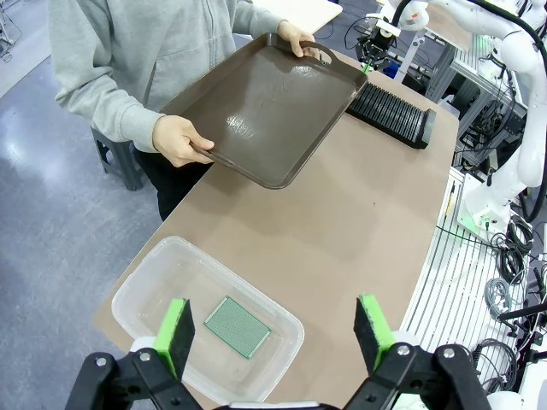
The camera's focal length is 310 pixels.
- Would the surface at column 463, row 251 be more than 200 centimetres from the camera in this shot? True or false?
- False
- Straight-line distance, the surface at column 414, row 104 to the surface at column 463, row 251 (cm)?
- Around 54.0 centimetres
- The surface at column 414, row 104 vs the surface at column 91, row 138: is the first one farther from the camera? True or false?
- False
